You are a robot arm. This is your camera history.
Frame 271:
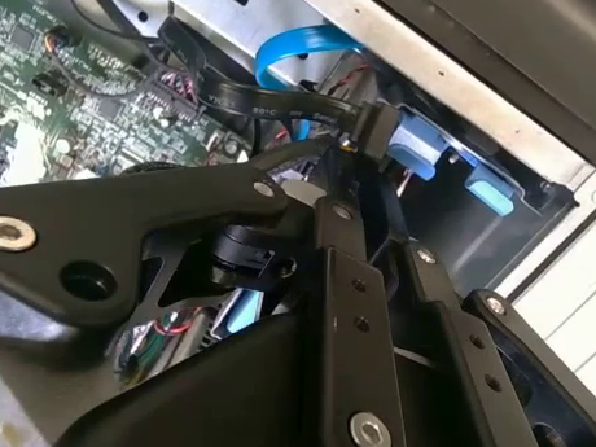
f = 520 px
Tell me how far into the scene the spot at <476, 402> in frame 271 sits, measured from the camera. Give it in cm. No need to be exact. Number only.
8
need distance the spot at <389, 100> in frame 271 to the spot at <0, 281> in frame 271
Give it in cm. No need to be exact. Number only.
12
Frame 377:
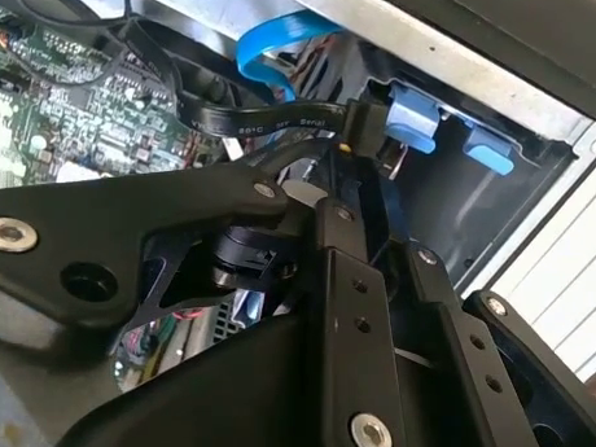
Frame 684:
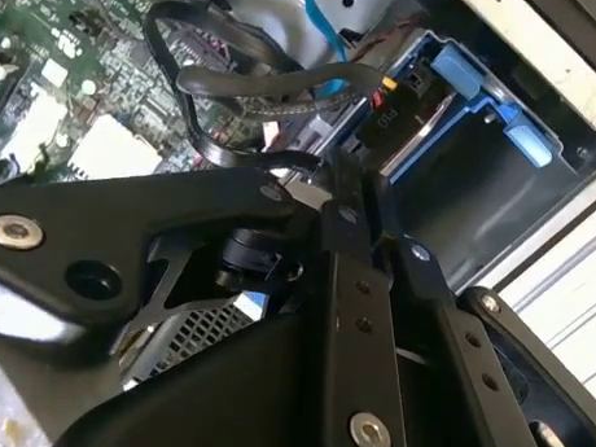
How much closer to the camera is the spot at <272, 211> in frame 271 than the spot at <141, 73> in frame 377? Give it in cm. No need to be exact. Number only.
18
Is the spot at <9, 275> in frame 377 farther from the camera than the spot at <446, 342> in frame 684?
no
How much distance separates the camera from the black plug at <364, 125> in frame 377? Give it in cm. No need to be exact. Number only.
12
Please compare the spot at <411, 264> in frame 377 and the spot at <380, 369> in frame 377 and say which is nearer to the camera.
spot at <380, 369> in frame 377
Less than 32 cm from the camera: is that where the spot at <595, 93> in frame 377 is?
yes
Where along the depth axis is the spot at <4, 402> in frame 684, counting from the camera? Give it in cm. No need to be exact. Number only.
7
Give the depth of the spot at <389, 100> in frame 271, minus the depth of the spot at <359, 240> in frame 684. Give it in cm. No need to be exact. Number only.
4
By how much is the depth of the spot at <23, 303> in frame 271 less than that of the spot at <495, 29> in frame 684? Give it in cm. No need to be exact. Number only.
7
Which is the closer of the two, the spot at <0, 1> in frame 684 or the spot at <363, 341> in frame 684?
spot at <363, 341> in frame 684
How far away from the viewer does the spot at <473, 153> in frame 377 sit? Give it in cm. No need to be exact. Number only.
16
